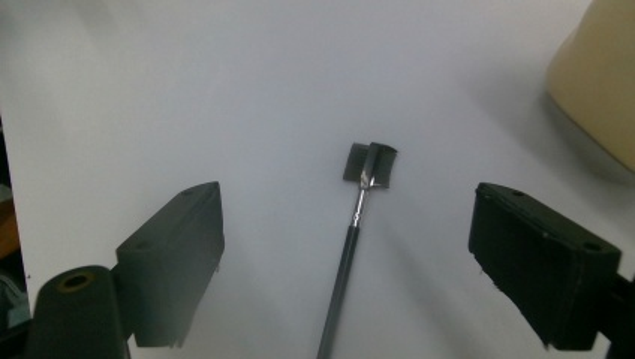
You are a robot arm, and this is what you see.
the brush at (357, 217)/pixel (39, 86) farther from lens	Pixel (39, 86).
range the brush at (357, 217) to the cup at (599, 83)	12.4cm.
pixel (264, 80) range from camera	21.6cm.
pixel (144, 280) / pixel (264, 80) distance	17.6cm.
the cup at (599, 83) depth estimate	14.1cm.
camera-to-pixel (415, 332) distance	14.8cm.
